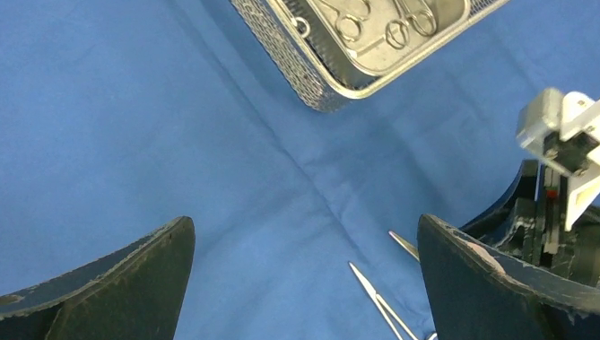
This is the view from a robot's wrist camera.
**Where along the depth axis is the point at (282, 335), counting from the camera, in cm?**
around 30.8 cm

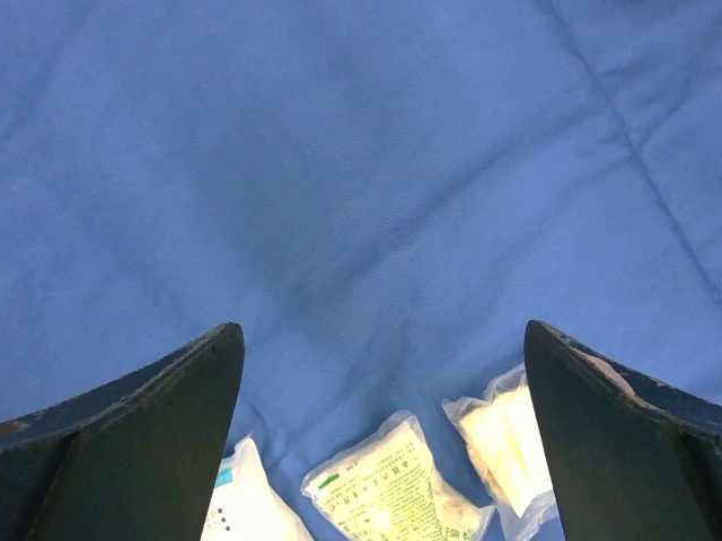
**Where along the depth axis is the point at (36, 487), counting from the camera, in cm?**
around 6.3 cm

